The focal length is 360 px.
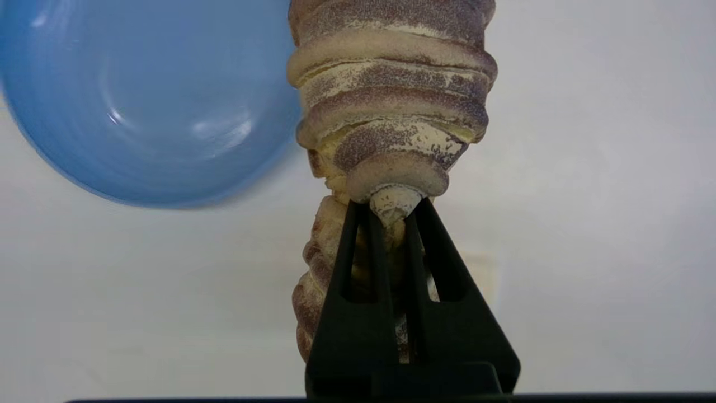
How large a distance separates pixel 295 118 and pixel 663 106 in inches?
10.31

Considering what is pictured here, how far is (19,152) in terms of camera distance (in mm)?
251

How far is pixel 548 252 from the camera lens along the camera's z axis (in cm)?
25.7

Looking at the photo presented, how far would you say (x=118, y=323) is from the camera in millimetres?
254

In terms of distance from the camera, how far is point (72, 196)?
25.2 cm

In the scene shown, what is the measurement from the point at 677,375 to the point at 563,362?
8.4 centimetres

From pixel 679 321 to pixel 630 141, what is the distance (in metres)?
0.135

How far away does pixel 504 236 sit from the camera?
0.843ft

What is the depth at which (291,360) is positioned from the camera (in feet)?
0.840

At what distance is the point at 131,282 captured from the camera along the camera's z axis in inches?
9.99

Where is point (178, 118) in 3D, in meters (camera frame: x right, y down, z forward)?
(-0.128, -0.061, 0.248)

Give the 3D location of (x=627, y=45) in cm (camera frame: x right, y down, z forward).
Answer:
(18.9, -11.5, 25.6)

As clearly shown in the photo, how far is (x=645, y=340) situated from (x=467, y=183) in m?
0.173

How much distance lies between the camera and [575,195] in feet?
0.844

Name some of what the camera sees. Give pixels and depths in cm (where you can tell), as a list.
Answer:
- long bread (391, 106)
- blue plate (140, 101): 24.8 cm
